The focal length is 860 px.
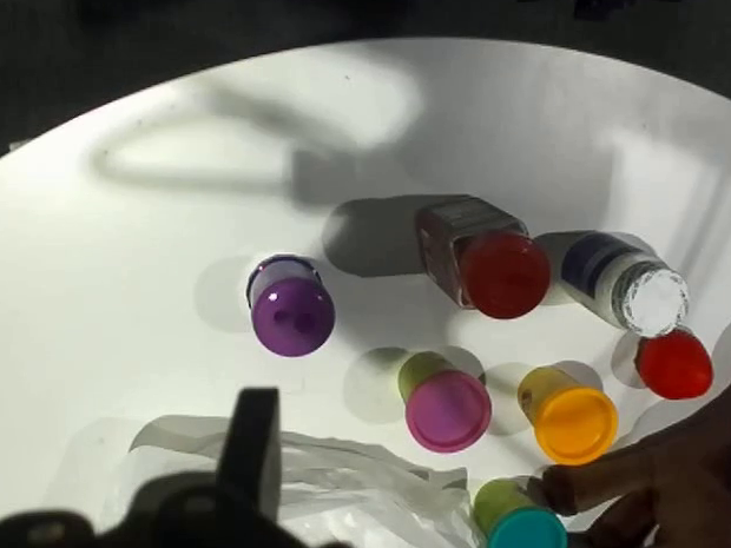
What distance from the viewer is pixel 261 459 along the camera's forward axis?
12.7 centimetres

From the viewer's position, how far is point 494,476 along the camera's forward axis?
58.0cm

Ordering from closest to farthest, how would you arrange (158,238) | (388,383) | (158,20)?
(158,238) < (388,383) < (158,20)

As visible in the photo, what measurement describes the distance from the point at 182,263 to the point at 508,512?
0.261 meters

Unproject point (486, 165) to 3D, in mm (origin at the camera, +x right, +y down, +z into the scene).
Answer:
(72, -65, 521)

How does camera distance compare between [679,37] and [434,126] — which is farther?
[679,37]

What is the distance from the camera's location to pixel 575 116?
0.521 meters

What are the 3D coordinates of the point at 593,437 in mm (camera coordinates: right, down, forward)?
(137, 99, 519)

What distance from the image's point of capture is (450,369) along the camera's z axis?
0.517 meters

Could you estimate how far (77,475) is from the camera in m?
0.529

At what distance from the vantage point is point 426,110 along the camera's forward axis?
0.506 meters

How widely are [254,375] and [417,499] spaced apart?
131mm

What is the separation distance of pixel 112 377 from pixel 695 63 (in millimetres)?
1127

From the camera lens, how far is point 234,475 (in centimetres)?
12.4

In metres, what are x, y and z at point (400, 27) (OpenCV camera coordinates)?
(0.053, -0.379, 1.344)

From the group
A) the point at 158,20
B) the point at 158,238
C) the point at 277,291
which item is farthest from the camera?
the point at 158,20

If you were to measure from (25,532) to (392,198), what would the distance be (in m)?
0.424

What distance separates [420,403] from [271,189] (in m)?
0.151

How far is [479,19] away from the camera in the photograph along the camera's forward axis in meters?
1.365

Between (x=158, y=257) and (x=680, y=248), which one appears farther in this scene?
(x=680, y=248)

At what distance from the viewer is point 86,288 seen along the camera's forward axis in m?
0.501

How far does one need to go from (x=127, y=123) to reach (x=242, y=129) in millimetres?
63

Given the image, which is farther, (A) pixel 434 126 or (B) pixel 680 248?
(B) pixel 680 248
